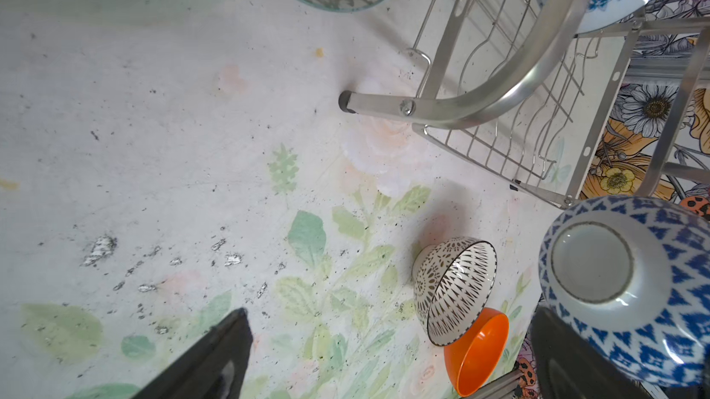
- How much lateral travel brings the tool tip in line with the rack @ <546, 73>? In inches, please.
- right by 3 inches
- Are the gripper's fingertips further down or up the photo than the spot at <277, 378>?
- up
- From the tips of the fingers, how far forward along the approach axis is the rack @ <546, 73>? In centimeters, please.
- approximately 6 centimeters
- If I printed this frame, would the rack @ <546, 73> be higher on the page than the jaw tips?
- yes
